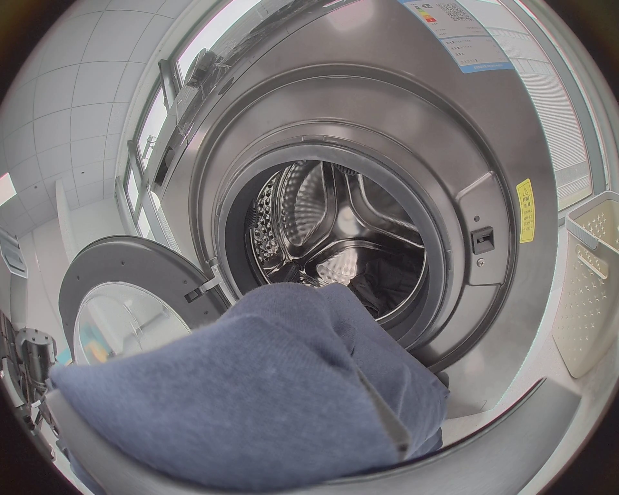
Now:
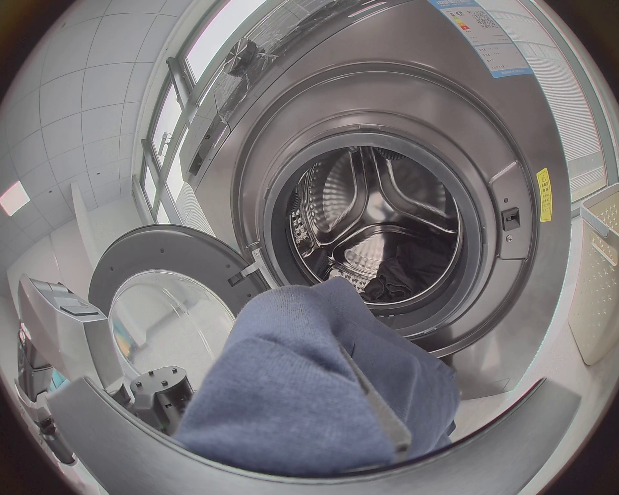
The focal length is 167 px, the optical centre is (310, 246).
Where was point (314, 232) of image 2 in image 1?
[286, 245]
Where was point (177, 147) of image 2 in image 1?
[161, 150]
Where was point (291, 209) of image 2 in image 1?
[250, 224]
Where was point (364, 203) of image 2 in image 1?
[333, 217]
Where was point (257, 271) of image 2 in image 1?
[216, 286]
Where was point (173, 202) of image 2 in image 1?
[154, 208]
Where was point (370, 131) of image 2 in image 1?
[314, 142]
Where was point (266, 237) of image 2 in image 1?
[221, 253]
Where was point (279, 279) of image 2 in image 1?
[237, 296]
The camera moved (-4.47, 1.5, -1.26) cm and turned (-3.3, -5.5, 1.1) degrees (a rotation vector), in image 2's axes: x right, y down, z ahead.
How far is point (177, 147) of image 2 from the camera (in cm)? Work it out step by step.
In image 1: (161, 150)
Lens distortion: too large to triangulate
Depth ≈ 148.5 cm
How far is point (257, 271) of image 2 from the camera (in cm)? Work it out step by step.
In image 1: (216, 286)
Lens distortion: too large to triangulate
Depth ≈ 32.4 cm
